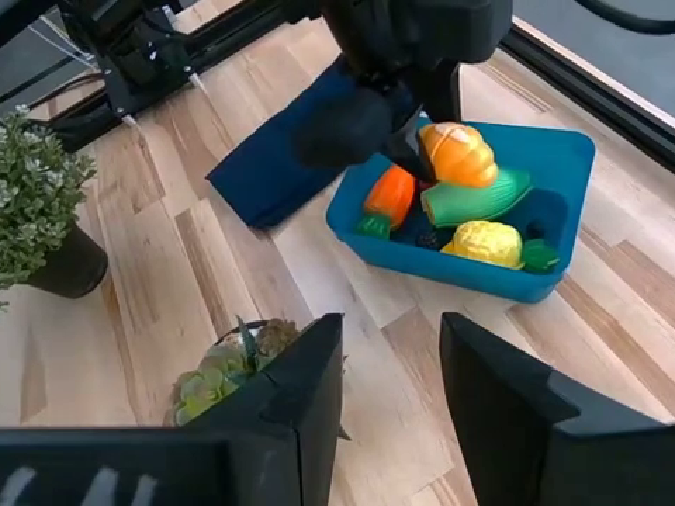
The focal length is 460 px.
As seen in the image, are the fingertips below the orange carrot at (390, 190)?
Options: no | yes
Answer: yes
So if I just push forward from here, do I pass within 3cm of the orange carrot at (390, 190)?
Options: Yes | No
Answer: No
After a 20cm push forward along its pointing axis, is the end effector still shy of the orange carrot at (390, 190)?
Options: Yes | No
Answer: Yes
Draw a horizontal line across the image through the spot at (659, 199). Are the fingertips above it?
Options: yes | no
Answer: no
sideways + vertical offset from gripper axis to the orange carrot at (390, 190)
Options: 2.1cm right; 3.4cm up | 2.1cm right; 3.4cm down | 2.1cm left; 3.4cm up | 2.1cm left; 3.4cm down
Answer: 2.1cm right; 3.4cm down
